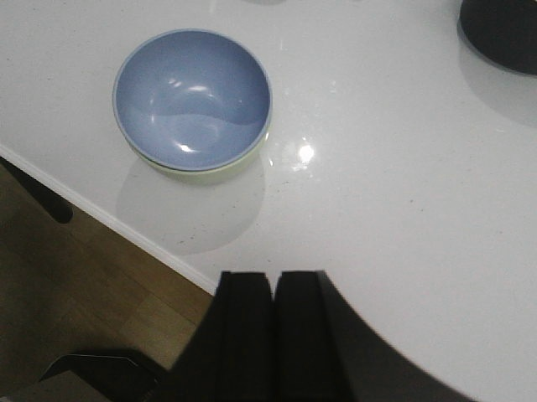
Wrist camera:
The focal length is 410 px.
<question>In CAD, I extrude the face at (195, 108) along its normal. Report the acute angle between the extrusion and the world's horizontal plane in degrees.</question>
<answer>about 64°</answer>
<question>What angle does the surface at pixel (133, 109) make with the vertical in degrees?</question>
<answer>about 11°</answer>
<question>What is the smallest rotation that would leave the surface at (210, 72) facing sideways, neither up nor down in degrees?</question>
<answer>about 25°</answer>
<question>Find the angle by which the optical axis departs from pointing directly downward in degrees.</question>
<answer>about 26°</answer>
